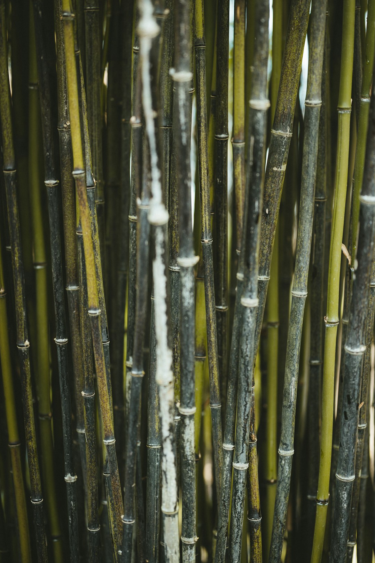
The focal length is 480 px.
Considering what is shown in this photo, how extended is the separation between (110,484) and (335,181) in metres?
0.60

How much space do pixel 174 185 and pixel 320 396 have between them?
52cm

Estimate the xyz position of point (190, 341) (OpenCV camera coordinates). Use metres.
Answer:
(0.00, 0.07, 0.59)

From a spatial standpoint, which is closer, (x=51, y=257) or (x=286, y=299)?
(x=51, y=257)

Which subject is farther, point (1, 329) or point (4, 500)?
point (4, 500)

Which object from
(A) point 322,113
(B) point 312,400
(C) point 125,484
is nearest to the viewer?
(C) point 125,484

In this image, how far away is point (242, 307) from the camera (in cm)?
62

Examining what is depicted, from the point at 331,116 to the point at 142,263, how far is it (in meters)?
0.56

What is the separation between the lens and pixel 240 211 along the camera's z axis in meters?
0.65

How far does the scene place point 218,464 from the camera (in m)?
0.78

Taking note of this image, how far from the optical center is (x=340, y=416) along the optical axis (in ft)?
2.60

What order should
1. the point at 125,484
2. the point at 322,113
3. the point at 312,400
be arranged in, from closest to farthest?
the point at 125,484
the point at 322,113
the point at 312,400

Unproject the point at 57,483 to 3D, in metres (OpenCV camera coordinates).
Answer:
(-0.27, 0.42, 1.00)

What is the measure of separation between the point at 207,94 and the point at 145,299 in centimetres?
41

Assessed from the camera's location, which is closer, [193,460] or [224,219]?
[193,460]

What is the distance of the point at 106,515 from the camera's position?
0.94 m

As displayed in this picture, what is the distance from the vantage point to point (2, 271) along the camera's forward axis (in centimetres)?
87

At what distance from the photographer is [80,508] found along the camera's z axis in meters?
1.01

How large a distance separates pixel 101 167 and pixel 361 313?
0.51 metres

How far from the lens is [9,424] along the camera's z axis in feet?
2.94

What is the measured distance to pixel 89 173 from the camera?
71 centimetres

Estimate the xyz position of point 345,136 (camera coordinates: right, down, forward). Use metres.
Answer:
(0.23, -0.21, 0.69)

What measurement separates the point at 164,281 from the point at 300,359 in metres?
0.51
